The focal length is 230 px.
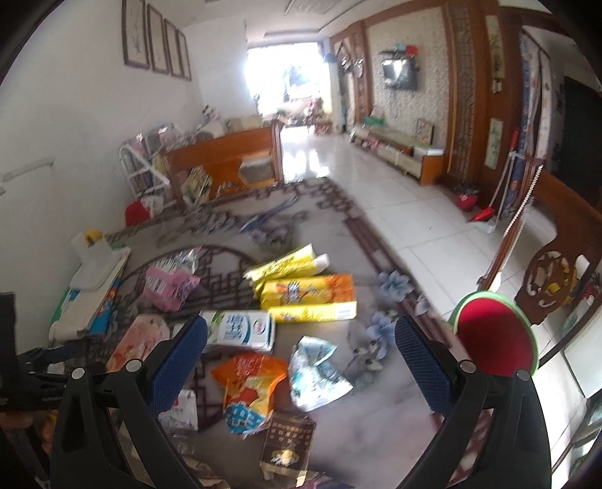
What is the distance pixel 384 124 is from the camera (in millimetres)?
3087

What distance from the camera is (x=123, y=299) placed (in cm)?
39.7

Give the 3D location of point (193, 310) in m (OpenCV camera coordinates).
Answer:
(-0.189, 0.099, 0.365)

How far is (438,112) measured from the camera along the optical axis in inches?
76.23

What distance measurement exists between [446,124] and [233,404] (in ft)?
9.380

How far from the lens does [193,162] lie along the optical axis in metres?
0.662

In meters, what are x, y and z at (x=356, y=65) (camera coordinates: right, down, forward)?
(0.971, -3.338, 3.005)

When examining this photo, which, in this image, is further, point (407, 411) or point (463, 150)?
point (463, 150)

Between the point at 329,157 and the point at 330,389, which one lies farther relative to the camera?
the point at 329,157

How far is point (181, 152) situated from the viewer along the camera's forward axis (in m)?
0.635

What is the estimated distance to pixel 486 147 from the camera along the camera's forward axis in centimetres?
150.0

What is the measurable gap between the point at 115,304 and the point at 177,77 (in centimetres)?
245.6

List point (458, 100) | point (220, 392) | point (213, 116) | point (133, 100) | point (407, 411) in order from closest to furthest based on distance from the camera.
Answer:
point (407, 411) → point (220, 392) → point (133, 100) → point (458, 100) → point (213, 116)

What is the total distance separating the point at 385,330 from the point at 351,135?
13.369ft

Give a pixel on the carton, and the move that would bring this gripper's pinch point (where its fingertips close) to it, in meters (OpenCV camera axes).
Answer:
(241,329), offset (-0.080, 0.063, 0.155)

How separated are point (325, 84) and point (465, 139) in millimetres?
3621

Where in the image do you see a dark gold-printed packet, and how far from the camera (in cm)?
(288, 440), 18.2 cm

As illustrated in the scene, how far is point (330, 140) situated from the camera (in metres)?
4.084

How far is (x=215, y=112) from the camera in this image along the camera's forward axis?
2888 millimetres

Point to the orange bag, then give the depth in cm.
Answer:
(248, 391), 19.7 cm

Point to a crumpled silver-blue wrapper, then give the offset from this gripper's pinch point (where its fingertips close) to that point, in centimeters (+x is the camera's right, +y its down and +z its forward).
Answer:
(316, 372), offset (1.5, 9.6, 10.3)
